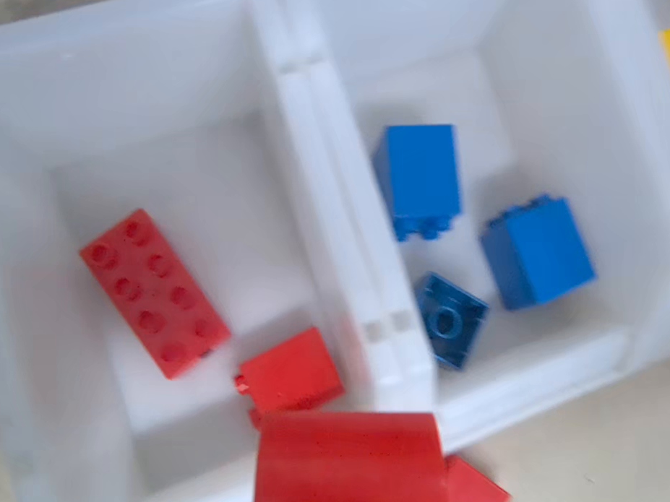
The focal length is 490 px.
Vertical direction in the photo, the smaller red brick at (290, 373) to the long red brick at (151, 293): up.
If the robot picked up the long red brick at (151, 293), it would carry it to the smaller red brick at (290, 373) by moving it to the right in the frame.
